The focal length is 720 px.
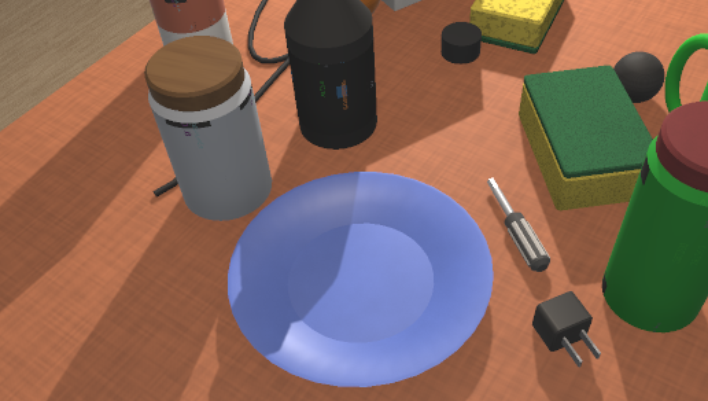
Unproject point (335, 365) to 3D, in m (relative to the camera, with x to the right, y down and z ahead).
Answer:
(-0.011, 0.098, 0.425)

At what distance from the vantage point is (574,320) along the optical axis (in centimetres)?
42.3

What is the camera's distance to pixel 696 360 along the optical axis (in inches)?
16.83

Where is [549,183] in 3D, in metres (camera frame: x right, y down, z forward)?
(0.141, -0.012, 0.518)

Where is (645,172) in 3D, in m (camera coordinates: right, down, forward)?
(0.153, -0.014, 0.376)

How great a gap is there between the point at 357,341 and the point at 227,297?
0.313 ft

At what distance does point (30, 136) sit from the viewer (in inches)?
23.55

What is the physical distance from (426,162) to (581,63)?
17.8 centimetres

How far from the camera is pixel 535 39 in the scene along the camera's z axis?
2.032ft

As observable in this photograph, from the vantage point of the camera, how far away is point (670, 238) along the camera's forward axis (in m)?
0.38

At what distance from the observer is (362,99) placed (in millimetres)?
541

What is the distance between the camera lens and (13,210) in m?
0.54

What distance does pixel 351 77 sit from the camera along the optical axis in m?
0.52

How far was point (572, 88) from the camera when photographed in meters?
0.54

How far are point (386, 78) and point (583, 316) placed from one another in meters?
0.28
